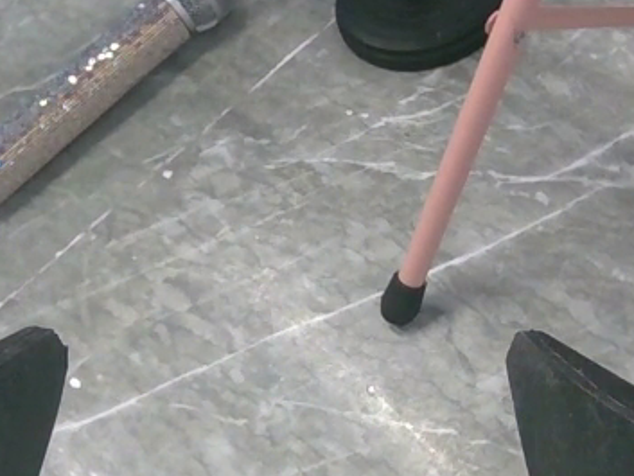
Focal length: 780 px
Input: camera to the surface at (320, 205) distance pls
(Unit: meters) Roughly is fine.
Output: About 0.45 m from the camera.
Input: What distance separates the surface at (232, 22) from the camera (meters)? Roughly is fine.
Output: 0.55 m, roughly.
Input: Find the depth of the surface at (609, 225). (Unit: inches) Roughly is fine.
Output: That's 16 in.
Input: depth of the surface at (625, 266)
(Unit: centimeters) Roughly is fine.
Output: The camera is 38 cm from the surface at (625, 266).
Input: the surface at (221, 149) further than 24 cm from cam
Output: Yes.
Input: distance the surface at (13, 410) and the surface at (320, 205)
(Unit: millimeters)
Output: 333 mm or so.
